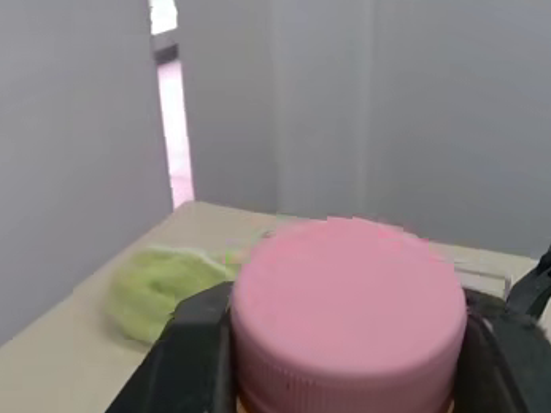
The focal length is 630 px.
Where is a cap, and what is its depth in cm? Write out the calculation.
Location: (348, 310)
Edges: (235, 342), (461, 342)
Size in pixels = 461 - 235 = 226 px
Real size ≈ 2.8 cm
Depth = focal length × real size / size in pixels = 630 × 2.8 / 226 = 7.8 cm
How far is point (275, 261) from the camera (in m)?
0.09
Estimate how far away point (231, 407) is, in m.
0.08
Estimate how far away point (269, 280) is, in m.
0.08
